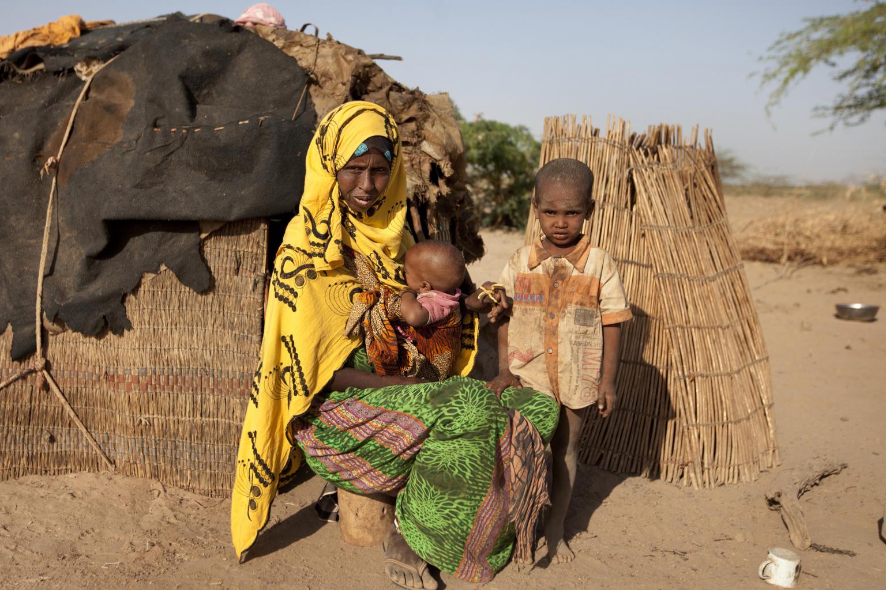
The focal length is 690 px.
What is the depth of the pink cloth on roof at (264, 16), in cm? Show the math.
Endpoints: (235, 20), (286, 25)
Real size ≈ 28.5 cm
Size in pixels = √((286 - 235)² + (25 - 20)²) = 51 px
Distance from the camera = focal length · real size / size in pixels = 690 · 28.5 / 51 = 385.6 cm
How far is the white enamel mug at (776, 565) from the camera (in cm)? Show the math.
Endpoints: (759, 565), (798, 576)
Real size ≈ 15.7 cm
Size in pixels = √((798 - 759)² + (576 - 565)²) = 41 px
Distance from the camera = focal length · real size / size in pixels = 690 · 15.7 / 41 = 264.2 cm
